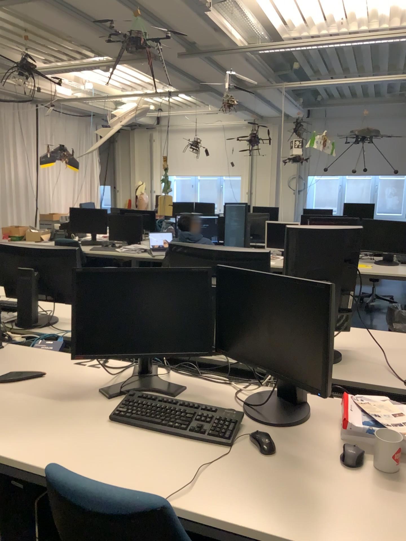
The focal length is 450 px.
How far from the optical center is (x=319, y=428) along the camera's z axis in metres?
1.54

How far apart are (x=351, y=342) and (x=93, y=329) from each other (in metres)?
1.38

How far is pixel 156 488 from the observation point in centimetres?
125

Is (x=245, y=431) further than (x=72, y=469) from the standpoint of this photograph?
Yes

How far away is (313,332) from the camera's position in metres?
1.44

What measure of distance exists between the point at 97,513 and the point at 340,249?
1.56m

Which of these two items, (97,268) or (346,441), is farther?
(97,268)

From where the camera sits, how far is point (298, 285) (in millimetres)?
1488

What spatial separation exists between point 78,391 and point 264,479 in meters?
0.87

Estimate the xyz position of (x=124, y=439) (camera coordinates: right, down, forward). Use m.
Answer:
(-0.25, 0.57, 1.47)

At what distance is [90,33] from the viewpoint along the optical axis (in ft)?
12.3

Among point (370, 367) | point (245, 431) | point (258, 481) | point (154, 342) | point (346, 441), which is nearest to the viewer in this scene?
point (258, 481)

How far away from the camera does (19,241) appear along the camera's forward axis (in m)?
2.84

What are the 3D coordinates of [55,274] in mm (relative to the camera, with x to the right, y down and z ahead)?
(-859, 59, 2639)

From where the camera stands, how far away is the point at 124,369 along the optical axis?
80.3 inches

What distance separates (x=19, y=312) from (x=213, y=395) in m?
1.58

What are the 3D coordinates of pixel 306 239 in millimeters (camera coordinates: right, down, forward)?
(497, -123, 2150)

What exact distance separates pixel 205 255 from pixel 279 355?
85 centimetres

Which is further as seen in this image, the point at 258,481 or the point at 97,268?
the point at 97,268

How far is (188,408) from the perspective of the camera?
1.63m

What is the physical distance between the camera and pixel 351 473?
1.30 meters

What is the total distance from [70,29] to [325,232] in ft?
9.36

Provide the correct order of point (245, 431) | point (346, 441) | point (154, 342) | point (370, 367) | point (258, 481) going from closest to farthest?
point (258, 481) < point (346, 441) < point (245, 431) < point (154, 342) < point (370, 367)
